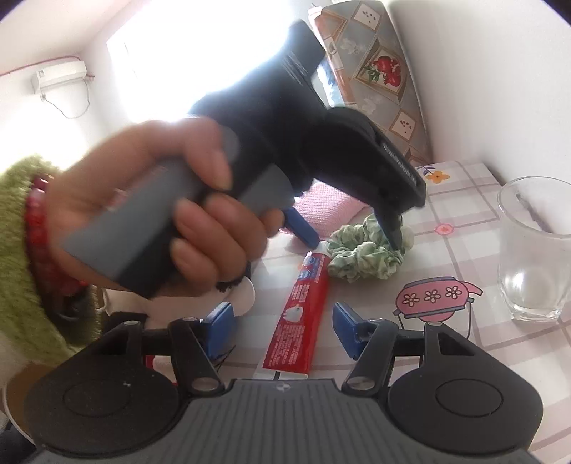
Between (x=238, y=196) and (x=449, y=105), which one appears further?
(x=449, y=105)

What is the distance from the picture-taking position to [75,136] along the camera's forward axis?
7.370 ft

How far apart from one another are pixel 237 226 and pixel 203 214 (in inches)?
0.61

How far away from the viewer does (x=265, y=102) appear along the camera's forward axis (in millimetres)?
115

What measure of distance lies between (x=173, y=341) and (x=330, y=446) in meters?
0.057

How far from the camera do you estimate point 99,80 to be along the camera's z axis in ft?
7.512

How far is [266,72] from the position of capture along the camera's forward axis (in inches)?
4.18

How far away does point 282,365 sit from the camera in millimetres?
168

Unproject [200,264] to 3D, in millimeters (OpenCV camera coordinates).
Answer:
(-31, 8, 96)

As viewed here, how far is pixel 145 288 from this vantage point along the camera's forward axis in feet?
0.282

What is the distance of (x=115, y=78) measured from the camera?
2286mm

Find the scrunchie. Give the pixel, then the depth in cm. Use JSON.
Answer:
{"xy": [364, 253], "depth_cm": 20.2}

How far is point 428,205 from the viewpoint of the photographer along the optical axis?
270mm

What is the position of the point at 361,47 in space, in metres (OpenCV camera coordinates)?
(0.170, -0.434, 0.453)

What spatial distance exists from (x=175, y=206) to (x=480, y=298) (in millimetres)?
199

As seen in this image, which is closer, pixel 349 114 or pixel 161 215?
pixel 161 215

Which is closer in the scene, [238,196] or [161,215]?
[161,215]

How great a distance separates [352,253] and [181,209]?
0.152 m

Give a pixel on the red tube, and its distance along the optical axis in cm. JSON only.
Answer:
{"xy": [303, 314], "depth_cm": 19.2}
